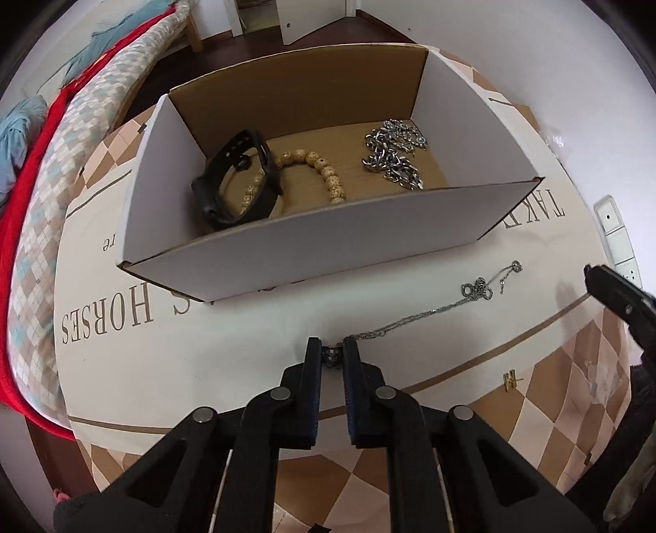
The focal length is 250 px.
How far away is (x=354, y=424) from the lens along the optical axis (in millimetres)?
70

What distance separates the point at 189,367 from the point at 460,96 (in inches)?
8.92

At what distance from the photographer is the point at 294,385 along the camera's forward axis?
0.088 metres

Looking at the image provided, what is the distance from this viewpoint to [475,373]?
0.121 m

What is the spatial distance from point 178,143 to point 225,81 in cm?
4.8

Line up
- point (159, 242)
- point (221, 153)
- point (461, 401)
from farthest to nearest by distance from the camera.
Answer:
point (221, 153) > point (461, 401) > point (159, 242)

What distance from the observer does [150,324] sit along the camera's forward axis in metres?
0.133

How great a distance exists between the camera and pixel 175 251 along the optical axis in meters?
0.071

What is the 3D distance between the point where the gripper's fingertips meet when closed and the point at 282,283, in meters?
0.041

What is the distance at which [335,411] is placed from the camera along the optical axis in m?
0.119

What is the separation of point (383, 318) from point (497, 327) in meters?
0.075

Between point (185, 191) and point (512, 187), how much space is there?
0.168 m

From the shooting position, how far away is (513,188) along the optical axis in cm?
7.8

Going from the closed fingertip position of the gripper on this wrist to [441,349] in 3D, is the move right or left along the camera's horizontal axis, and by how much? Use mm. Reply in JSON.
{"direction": "right", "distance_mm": 62}

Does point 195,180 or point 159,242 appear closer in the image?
point 159,242

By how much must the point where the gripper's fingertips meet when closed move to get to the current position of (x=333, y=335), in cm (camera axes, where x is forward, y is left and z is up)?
(-0.1, -0.2, 0.4)

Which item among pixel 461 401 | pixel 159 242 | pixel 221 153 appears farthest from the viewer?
pixel 221 153

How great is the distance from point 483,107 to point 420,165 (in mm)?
69

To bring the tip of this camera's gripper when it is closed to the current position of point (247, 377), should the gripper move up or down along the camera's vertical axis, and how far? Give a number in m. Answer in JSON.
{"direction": "down", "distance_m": 0.019}

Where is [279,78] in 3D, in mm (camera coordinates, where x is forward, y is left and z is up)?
(119, 32, 125)

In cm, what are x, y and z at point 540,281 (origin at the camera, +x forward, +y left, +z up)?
(13.3, -15.0, -0.2)

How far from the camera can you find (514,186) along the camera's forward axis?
3.02 inches

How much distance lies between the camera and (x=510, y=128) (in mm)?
82

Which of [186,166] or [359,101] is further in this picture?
[359,101]

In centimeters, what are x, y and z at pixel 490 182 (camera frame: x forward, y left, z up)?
(11.0, -8.8, 5.2)

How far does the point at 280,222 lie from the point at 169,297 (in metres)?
0.114
